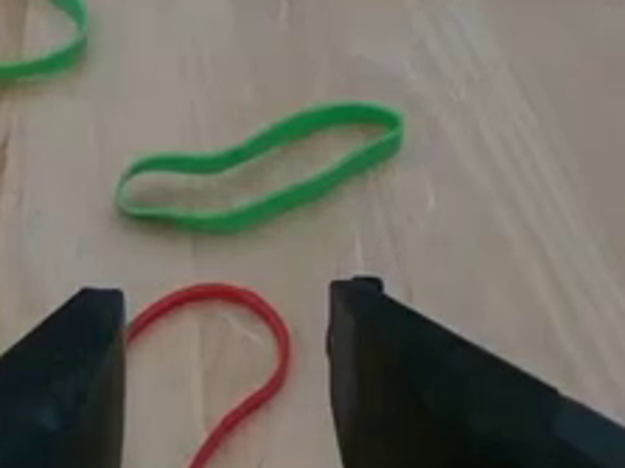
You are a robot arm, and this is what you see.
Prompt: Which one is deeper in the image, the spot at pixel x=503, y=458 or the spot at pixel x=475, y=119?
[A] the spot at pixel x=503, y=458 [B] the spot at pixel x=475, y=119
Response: B

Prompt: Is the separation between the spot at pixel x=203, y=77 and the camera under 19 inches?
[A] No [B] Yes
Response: B

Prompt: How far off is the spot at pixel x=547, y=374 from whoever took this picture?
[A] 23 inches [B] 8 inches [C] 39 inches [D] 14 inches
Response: B

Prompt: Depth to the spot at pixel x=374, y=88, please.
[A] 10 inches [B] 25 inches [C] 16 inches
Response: A

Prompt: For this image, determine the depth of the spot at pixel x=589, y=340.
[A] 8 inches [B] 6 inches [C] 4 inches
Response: A

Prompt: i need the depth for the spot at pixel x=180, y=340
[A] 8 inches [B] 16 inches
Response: A

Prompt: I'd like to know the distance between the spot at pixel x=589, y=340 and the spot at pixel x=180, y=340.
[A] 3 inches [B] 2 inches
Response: A

